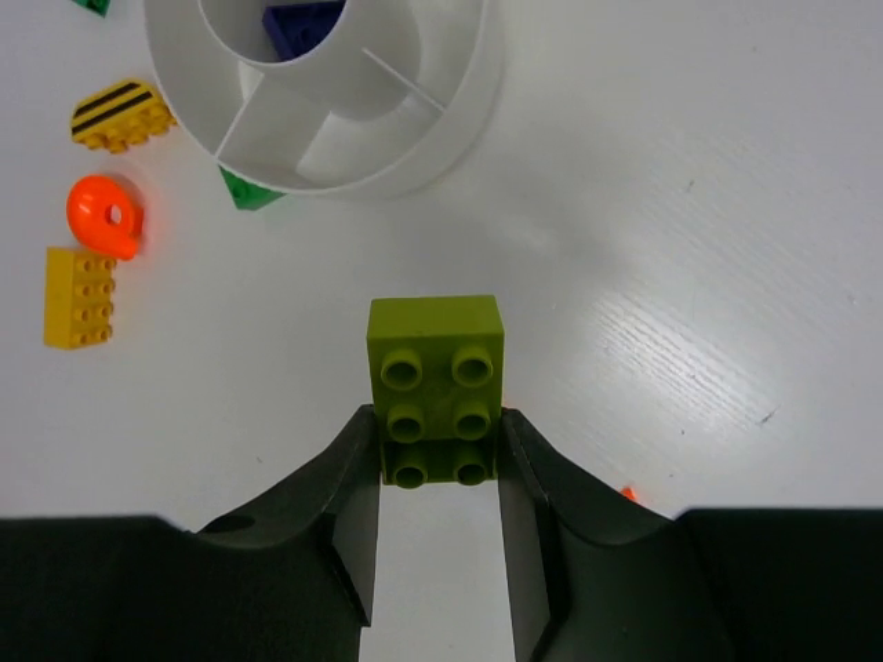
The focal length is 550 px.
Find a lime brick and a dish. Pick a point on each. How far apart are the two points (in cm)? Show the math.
Lime brick: pixel (433, 362), depth ≈ 12.7 cm
Dish: pixel (458, 108), depth ≈ 23.7 cm
Difference across the image ≈ 10.7 cm
Depth difference = 23.7 - 12.7 = 11.0 cm
Straight-line distance = √(difference across the image² + depth difference²) = √(10.7² + 11.0²) = 15.3 cm
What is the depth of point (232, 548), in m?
0.04
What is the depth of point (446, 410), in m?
0.13
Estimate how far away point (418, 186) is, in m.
0.31
